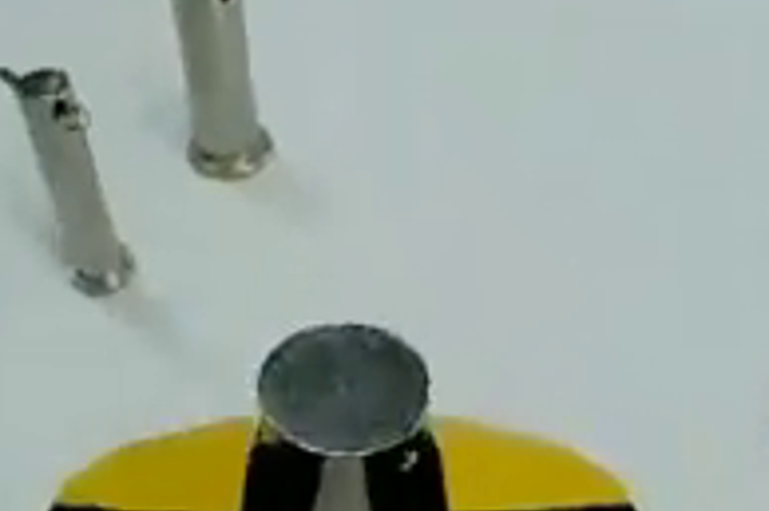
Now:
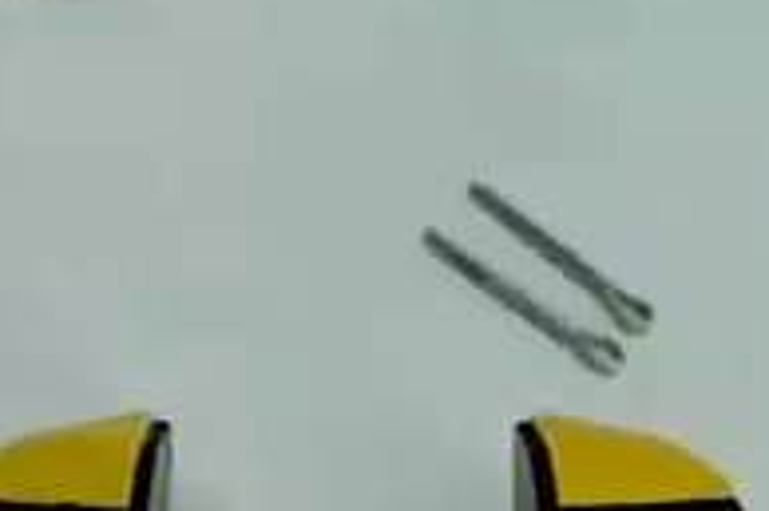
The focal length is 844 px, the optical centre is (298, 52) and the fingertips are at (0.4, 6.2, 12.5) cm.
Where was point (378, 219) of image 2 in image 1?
[718, 413]
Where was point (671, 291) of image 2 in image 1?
out of view
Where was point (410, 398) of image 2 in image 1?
out of view
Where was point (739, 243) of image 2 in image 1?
out of view
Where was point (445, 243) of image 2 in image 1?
out of view
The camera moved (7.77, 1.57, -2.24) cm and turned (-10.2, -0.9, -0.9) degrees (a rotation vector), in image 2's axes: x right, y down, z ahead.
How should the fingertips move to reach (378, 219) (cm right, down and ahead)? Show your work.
Same point in image 1: (718, 413)
Lens distortion: too large to triangulate
Depth: about 19.0 cm
Right of the camera = (x - centre x) * depth / focal length = (378 - 298) * 19.0 / 844 = 1.8 cm
Down from the camera = (y - centre y) * depth / focal length = (219 - 52) * 19.0 / 844 = 3.8 cm
From the fingertips = (right, down, depth) - fingertips = (1.8, 3.8, 19.0) - (0.4, 6.2, 12.5) = (1.4, -2.4, 6.5) cm
Between the fingers? no
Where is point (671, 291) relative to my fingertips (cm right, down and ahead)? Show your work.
Same point in image 1: out of view, so can't triangulate
Depth: about 16.7 cm
Right of the camera: about 8.2 cm
Down from the camera: about 5.2 cm
From the fingertips = (right, down, depth) - fingertips = (8.2, 5.2, 16.7) - (0.4, 6.2, 12.5) = (7.8, -1.0, 4.2) cm
Between the fingers? no
